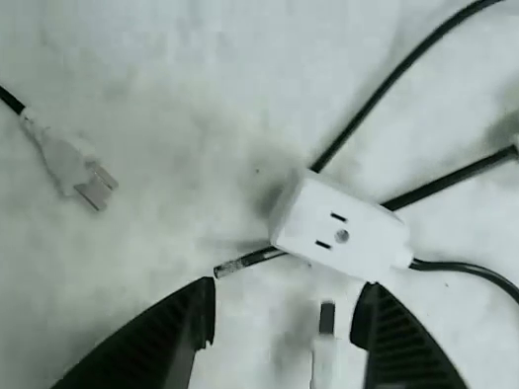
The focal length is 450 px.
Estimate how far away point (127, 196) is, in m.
0.201
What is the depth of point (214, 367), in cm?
21.0
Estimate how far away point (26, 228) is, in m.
0.210
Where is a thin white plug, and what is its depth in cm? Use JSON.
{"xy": [75, 170], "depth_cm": 19.7}
